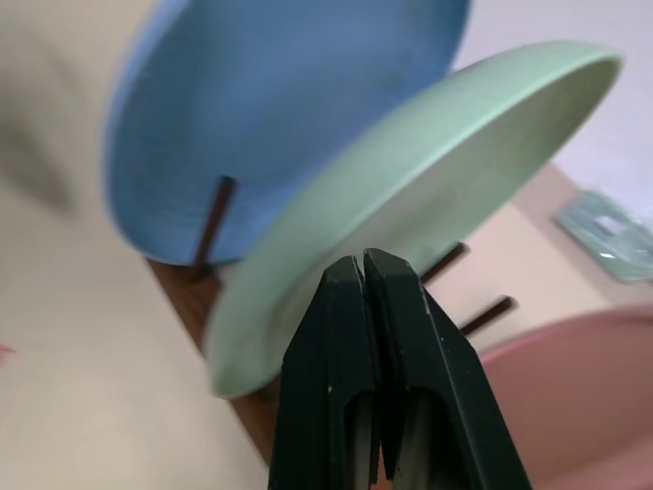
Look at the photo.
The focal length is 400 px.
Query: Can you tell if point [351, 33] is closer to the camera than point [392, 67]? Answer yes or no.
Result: Yes
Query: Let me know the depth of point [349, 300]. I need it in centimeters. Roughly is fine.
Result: 7 cm
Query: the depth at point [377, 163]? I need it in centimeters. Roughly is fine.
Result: 8 cm
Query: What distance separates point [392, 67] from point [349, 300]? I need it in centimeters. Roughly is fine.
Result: 18 cm
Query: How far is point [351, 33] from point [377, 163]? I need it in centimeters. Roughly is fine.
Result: 13 cm
